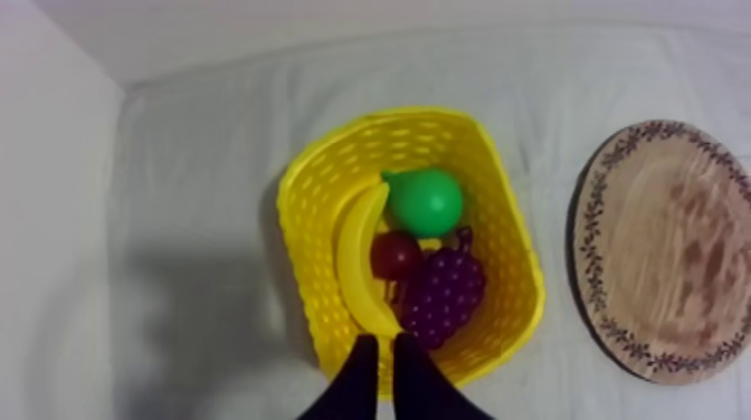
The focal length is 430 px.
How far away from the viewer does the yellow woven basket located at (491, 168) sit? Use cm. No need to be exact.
It's roughly 35 cm from the lens.
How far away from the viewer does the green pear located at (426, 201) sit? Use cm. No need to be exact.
It's roughly 40 cm from the lens.
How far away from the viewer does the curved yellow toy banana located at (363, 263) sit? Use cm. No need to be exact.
It's roughly 41 cm from the lens.
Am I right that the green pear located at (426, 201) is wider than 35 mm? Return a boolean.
true
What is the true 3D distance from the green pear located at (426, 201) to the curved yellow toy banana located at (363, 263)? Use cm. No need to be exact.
Approximately 8 cm.
